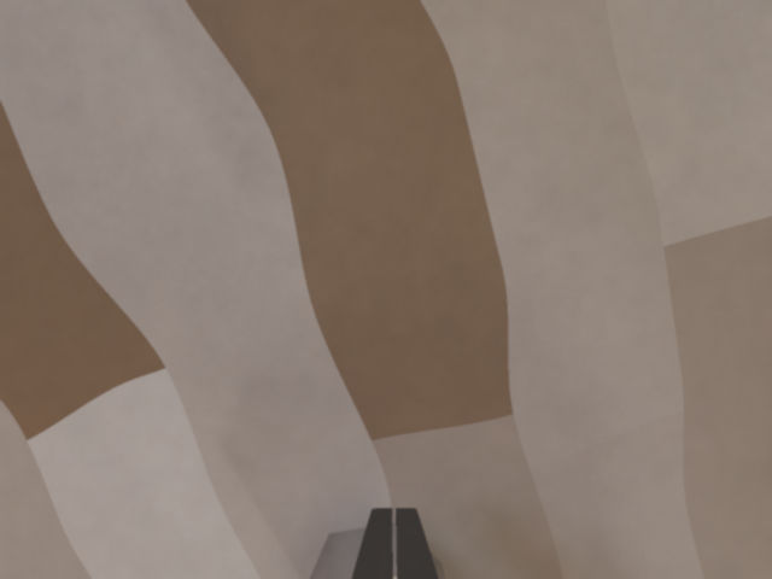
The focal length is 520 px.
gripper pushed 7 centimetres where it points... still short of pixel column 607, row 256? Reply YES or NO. NO
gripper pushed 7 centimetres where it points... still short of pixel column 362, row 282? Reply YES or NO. NO
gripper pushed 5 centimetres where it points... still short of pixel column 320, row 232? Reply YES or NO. NO
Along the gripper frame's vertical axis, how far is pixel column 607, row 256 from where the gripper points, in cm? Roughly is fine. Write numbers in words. up six centimetres
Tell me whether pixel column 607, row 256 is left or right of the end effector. right
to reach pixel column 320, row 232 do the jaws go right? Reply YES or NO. NO
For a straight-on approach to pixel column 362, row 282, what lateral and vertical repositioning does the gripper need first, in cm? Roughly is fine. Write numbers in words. left one centimetre, up five centimetres
